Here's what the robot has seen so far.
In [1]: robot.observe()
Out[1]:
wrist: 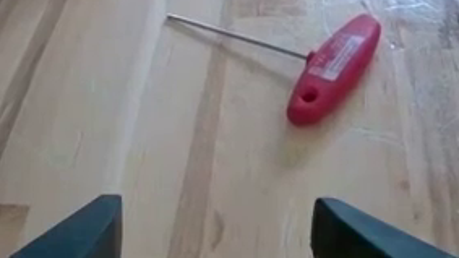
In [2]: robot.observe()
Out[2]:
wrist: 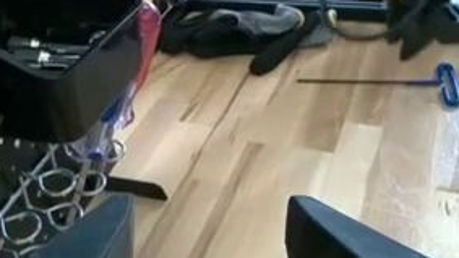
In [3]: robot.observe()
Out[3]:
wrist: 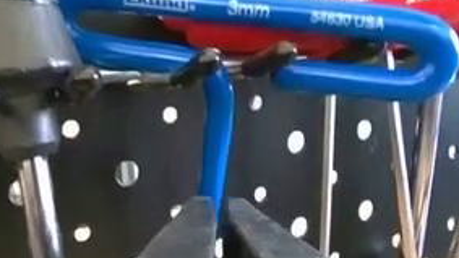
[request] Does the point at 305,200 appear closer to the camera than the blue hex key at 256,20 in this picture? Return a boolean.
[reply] false
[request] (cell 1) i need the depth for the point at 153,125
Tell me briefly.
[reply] The point at 153,125 is at a depth of 28.0 cm.
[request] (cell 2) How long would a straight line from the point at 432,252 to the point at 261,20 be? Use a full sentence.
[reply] The direct distance between the point at 432,252 and the point at 261,20 works out to 39.8 cm.
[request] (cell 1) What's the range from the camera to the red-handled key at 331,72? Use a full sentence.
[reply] The red-handled key at 331,72 is at a depth of 27.2 cm.
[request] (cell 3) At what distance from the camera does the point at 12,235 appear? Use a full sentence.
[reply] From the lens, the point at 12,235 is about 10.9 cm away.
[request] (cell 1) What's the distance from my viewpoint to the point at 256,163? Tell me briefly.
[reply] The point at 256,163 is at a depth of 25.9 cm.
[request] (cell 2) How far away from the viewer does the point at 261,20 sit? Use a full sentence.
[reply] From the look of it, the point at 261,20 is 73.1 cm from the camera.
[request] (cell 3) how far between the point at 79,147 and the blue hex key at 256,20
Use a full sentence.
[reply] From the point at 79,147 to the blue hex key at 256,20 it is 4.8 cm.
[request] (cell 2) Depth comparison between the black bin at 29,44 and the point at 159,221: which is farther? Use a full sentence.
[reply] Between the black bin at 29,44 and the point at 159,221, the greater distance from the camera belongs to the point at 159,221.
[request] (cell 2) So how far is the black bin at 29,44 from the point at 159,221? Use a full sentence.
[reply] distance from the black bin at 29,44 to the point at 159,221 is roughly 23.5 cm
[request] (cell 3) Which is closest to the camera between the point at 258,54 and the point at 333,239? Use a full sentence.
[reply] Between the point at 258,54 and the point at 333,239, the one that comes first in depth is the point at 258,54.
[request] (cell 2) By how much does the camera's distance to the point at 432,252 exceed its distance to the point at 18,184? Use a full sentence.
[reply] With the point at 18,184 set to zero depth, the point at 432,252 sits at 7.2 cm.
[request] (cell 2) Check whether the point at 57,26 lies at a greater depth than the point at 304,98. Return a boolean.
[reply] false
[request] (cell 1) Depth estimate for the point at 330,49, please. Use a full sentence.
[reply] From the lens, the point at 330,49 is about 28.2 cm away.
